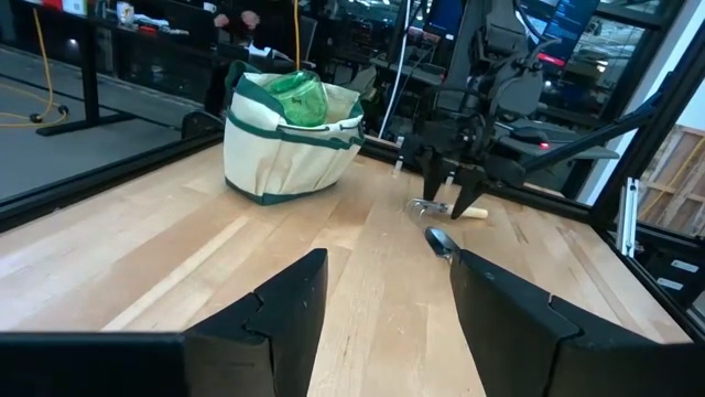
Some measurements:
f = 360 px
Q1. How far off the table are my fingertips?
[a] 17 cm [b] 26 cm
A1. a

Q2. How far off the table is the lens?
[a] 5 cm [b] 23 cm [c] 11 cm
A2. b

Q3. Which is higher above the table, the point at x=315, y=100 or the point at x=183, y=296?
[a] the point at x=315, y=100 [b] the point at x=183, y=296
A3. a

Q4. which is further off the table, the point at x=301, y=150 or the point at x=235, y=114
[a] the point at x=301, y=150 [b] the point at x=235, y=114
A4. b

